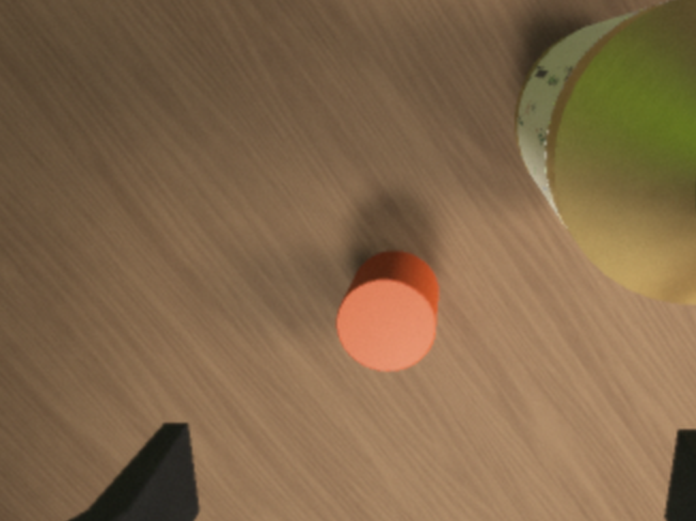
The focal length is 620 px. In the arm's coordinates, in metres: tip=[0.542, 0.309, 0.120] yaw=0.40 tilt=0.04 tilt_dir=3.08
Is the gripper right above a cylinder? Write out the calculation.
Cylinder: at (389, 312)
Going straight down, the gripper lands at: (445, 265)
Gap right in the picture ≈ -0.019 m
Gap up in the picture ≈ -0.007 m
Picture right, in the arm's axes = (cos(yaw), sin(yaw)) = (cos(0.40), sin(0.40)) = (0.921, 0.389)
Picture up, in the arm's axes = (-sin(yaw), cos(yaw)) = (-0.389, 0.921)
Move = gap right × picture right + gap up × picture up = -0.019 × (0.921, 0.389) + (-0.007) × (-0.389, 0.921) = (-0.015, -0.014) m
New position = tip + move = (0.542, 0.309) + (-0.015, -0.014) = (0.527, 0.295) m
Distance to move = √((-0.015)² + (-0.014)²) = 0.021 m
Lined up (within 0.02 m)? 0.021 ≥ 0.02, so no
